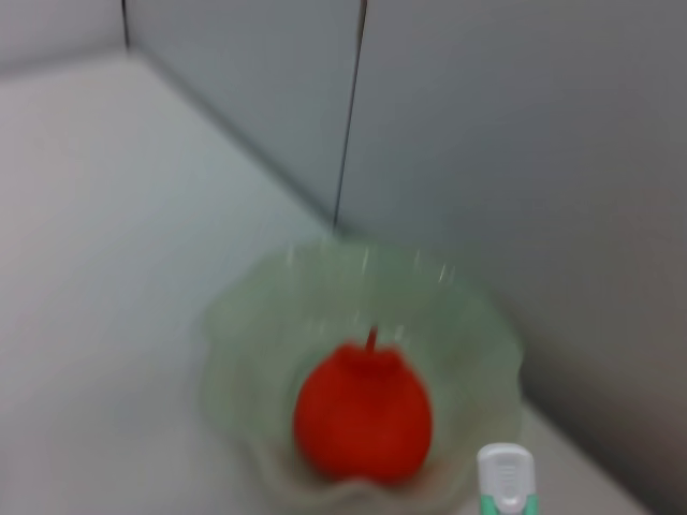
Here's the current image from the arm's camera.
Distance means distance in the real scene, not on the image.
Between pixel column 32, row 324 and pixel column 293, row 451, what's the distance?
around 22 centimetres
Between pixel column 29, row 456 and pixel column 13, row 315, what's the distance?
around 13 centimetres
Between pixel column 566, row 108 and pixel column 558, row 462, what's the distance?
around 24 centimetres
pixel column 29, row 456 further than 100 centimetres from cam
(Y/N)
N
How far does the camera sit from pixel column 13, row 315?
around 49 centimetres
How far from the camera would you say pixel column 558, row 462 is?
around 46 centimetres
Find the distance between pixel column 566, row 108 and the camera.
around 39 centimetres
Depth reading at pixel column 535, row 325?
around 48 centimetres
